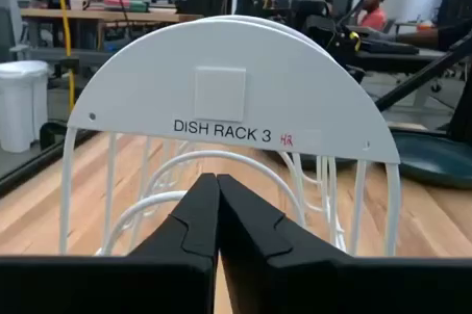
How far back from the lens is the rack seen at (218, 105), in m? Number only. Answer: 0.142
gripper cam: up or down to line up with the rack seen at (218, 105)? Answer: up
